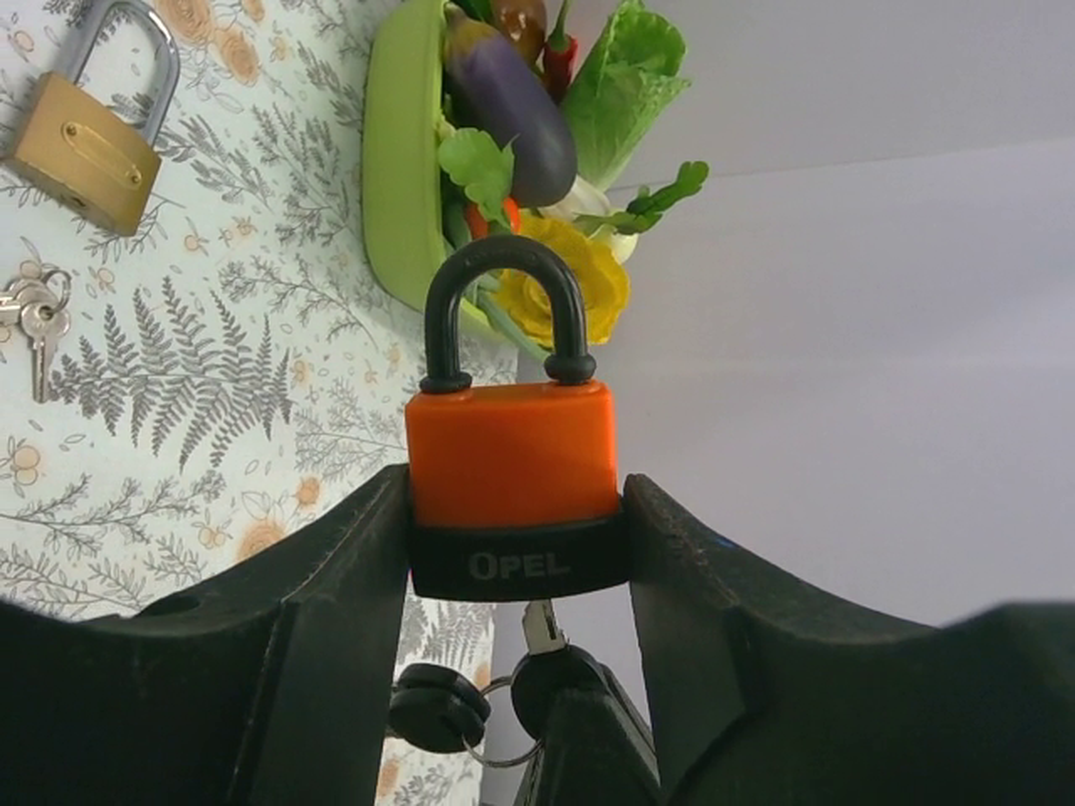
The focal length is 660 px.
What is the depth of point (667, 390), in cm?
75.3
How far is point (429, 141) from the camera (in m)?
0.442
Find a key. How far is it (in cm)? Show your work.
Position in the image: (46, 326)
Endpoints: (45, 301), (45, 402)
Apparent span = 402 - 301 = 101 px
True span ~ 4.3 cm
Distance from the camera = focal length * true span / apparent span = 660 * 4.3 / 101 = 28.1 cm
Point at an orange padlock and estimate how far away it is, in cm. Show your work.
Position in the image: (513, 462)
Endpoints: (490, 238), (522, 599)
Apparent span = sqrt((522 - 490)**2 + (599 - 238)**2) = 362 px
True span ~ 7.0 cm
Distance from the camera = focal length * true span / apparent span = 660 * 7.0 / 362 = 12.8 cm
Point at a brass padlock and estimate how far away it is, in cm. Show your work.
Position in the image: (91, 160)
Endpoints: (37, 82), (158, 128)
Apparent span = sqrt((158 - 37)**2 + (128 - 82)**2) = 129 px
True span ~ 5.9 cm
Distance from the camera = focal length * true span / apparent span = 660 * 5.9 / 129 = 30.2 cm
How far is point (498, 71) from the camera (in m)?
0.442
